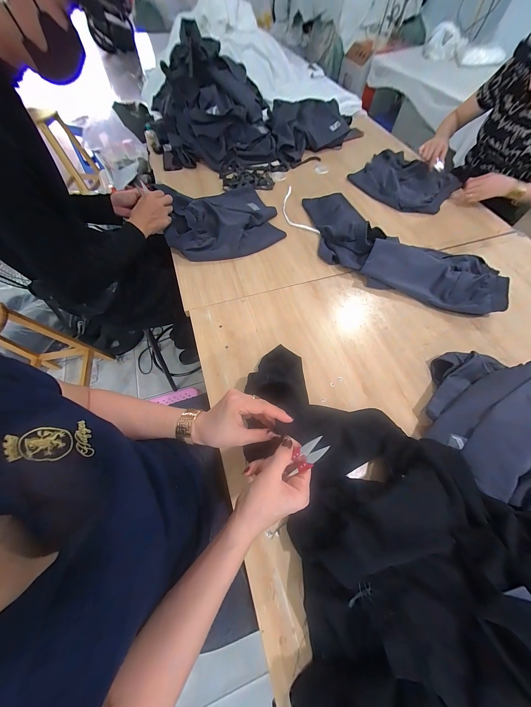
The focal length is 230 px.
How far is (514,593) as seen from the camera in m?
0.257

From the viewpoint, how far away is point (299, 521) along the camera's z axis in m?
0.394

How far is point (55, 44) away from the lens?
1.269 ft

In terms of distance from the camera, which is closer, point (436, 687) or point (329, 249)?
point (436, 687)

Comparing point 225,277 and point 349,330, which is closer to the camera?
point 349,330

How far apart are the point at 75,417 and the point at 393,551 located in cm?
41.8

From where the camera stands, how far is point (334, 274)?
0.708m

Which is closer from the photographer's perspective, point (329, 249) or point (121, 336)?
point (329, 249)

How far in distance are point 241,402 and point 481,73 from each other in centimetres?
271.7

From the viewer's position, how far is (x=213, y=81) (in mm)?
813

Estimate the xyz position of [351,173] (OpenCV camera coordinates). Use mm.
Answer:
(357, -745, 941)

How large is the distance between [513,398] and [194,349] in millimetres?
1252

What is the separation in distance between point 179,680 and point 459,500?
1.383 ft

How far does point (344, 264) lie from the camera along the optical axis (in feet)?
2.327

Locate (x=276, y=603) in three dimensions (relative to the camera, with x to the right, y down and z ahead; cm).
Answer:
(1.7, 39.7, 36.1)

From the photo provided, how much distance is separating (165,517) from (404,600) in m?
0.325

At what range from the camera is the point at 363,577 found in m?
0.316

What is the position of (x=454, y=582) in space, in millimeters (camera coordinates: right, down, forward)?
(240, 292, 291)

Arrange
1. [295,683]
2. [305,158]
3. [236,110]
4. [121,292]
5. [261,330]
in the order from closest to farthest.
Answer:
[295,683] → [261,330] → [121,292] → [236,110] → [305,158]

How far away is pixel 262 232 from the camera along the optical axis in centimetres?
78.1

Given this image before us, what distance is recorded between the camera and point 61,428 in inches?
8.45

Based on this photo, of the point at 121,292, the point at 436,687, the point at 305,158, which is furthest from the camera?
the point at 305,158

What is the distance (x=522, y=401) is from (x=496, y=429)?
0.260 feet
